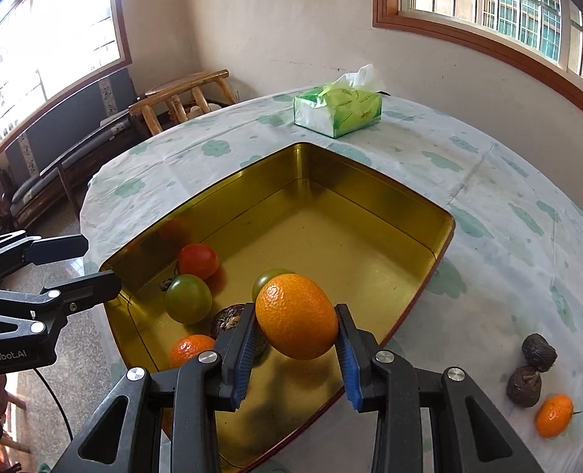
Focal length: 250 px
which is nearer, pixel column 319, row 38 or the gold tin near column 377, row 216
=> the gold tin near column 377, row 216
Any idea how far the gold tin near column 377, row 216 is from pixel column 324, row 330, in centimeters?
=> 16 centimetres
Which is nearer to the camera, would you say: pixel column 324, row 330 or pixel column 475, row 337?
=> pixel column 324, row 330
